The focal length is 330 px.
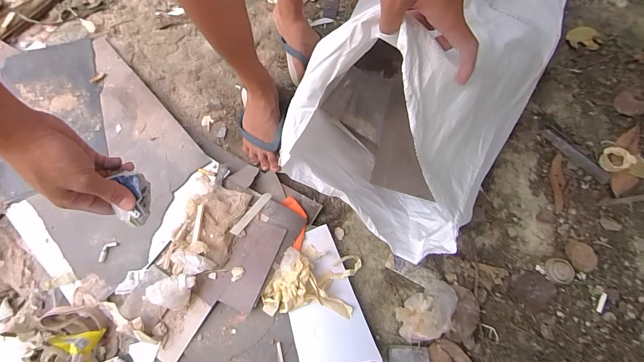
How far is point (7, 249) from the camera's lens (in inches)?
26.43

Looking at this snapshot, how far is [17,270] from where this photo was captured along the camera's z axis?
0.655 m

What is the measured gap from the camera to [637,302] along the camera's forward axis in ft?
1.980

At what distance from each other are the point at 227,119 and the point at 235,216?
10.68 inches

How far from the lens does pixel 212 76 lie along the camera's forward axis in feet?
2.707

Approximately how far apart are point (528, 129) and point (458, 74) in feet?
1.658

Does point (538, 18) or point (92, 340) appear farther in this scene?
point (538, 18)

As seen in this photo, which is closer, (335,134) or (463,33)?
(463,33)

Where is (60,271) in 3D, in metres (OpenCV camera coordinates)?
(-0.503, 0.175, 0.631)

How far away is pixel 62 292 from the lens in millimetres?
634

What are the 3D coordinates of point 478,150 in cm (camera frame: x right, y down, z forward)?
(24.1, -4.7, 50.4)

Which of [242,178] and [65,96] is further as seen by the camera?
[65,96]

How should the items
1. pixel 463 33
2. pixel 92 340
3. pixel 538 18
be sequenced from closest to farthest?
pixel 463 33 → pixel 92 340 → pixel 538 18

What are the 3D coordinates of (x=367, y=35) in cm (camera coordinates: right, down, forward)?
(5.1, -16.2, 36.5)

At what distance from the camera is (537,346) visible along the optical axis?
0.586 metres

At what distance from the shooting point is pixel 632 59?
2.602 ft

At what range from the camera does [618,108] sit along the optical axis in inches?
29.93

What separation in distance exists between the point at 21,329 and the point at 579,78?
1294mm

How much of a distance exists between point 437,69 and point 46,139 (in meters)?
0.403

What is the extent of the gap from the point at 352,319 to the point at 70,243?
0.569m

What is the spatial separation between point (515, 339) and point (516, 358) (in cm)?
3.0

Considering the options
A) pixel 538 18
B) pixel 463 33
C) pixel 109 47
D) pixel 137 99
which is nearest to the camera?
pixel 463 33

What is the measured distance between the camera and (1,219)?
0.687 meters
